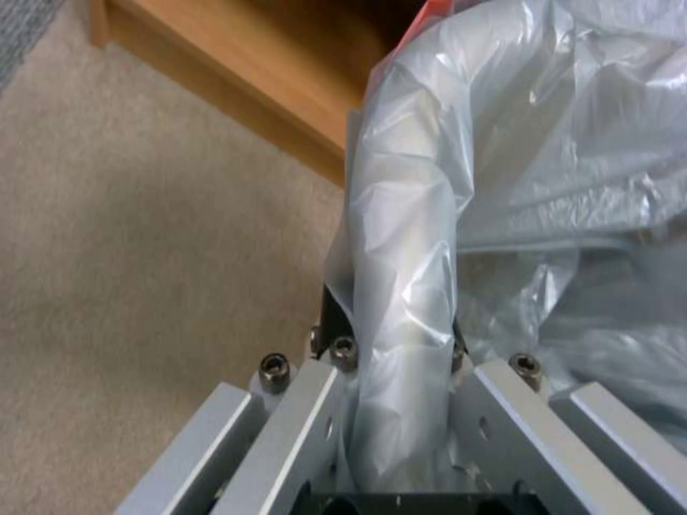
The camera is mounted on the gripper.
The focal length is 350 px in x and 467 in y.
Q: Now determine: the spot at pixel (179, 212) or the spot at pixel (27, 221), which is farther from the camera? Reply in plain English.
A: Of the spot at pixel (179, 212) and the spot at pixel (27, 221), the one sitting further away is the spot at pixel (179, 212).
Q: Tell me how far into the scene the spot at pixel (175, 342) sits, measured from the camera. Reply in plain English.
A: The estimated depth of the spot at pixel (175, 342) from the camera is 33.6 cm.
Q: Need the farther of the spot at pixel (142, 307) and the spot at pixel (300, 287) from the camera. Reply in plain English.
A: Between the spot at pixel (142, 307) and the spot at pixel (300, 287), the greater distance from the camera belongs to the spot at pixel (300, 287).
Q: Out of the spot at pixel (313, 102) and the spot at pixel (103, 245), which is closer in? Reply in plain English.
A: Comparing the spot at pixel (313, 102) and the spot at pixel (103, 245), the smaller distance from the camera belongs to the spot at pixel (103, 245).
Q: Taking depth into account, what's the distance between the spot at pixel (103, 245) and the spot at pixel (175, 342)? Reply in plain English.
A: Between the spot at pixel (103, 245) and the spot at pixel (175, 342), the distance is 9.4 cm.
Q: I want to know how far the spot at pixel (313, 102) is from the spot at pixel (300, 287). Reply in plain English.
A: The segment joining the spot at pixel (313, 102) and the spot at pixel (300, 287) has a length of 16.7 cm.
